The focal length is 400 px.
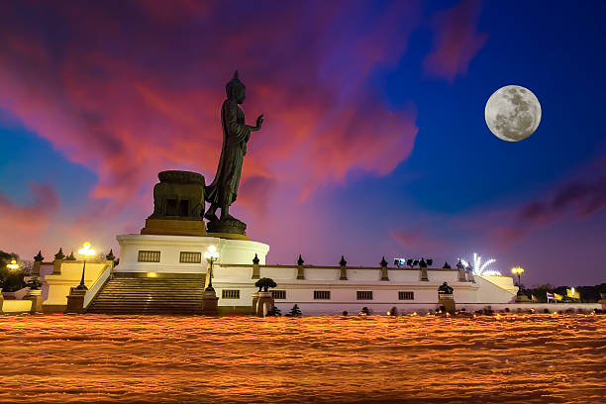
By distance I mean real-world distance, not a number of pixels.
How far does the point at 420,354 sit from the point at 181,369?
6455 millimetres

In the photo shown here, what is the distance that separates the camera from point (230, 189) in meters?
40.0

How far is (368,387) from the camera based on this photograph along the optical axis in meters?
7.56

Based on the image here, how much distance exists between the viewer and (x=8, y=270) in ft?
172

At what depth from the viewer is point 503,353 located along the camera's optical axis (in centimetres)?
1165

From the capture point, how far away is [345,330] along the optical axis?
56.7 feet

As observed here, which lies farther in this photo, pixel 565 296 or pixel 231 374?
pixel 565 296

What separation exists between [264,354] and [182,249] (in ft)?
76.4

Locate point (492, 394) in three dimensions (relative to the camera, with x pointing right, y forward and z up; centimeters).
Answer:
(341, 712, -347)

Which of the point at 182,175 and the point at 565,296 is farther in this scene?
the point at 565,296

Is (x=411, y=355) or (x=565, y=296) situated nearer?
(x=411, y=355)

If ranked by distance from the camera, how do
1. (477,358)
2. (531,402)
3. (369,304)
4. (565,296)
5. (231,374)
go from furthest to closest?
(565,296), (369,304), (477,358), (231,374), (531,402)

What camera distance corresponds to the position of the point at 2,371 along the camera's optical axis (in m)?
8.64

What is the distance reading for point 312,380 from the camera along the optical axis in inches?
320

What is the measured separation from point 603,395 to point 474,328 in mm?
11380

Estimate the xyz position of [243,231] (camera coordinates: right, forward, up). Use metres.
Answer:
(-5.90, 38.97, -2.88)

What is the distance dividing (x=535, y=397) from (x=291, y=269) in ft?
83.7

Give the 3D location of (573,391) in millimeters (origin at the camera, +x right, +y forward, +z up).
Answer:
(5068, 7406, -3549)

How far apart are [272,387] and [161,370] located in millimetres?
2987

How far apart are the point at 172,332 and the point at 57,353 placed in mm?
4931

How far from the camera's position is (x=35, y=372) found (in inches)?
336

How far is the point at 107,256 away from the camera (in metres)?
36.4

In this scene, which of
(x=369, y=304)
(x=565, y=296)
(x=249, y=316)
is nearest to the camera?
(x=249, y=316)
